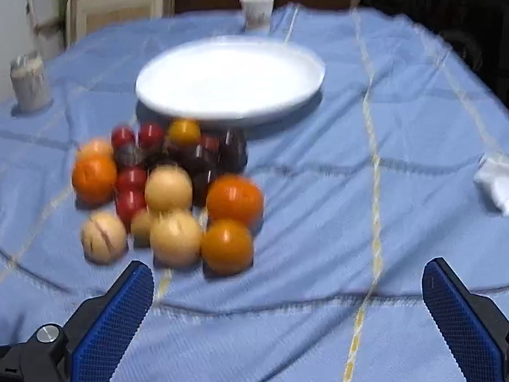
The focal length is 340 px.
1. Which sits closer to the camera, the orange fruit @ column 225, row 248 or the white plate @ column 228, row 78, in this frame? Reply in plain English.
Between the white plate @ column 228, row 78 and the orange fruit @ column 225, row 248, the nearer to the camera turns out to be the orange fruit.
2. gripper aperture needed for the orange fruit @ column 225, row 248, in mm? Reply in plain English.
In reality, the orange fruit @ column 225, row 248 is 37 millimetres wide.
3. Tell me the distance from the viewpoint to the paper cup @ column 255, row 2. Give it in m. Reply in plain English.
Measured from the camera, the paper cup @ column 255, row 2 is 0.641 metres away.
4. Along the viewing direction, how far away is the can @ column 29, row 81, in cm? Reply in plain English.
Along the camera's viewing axis, the can @ column 29, row 81 is 39.8 centimetres out.
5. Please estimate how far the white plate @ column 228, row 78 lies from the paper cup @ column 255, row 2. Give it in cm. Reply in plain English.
The white plate @ column 228, row 78 and the paper cup @ column 255, row 2 sit about 26.6 centimetres from each other.
